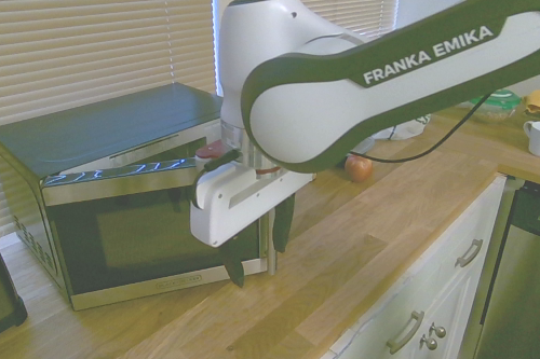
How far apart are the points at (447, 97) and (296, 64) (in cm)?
10.9
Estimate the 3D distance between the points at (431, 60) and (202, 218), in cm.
28.1
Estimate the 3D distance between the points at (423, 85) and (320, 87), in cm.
7.1
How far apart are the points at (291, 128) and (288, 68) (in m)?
0.046
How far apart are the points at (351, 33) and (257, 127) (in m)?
0.151
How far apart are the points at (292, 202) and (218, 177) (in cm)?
15.7
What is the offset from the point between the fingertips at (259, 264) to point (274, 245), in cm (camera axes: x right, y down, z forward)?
2.2, -2.0, 2.8
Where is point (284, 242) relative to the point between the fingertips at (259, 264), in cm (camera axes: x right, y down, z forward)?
3.5, -2.8, 1.2
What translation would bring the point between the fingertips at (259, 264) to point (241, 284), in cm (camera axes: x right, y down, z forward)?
-2.4, 1.3, -4.2
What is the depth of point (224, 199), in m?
0.456
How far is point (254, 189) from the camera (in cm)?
49.9
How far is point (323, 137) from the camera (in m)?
0.325
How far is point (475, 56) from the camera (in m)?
0.277
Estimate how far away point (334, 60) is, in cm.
31.6
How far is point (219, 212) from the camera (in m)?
0.457
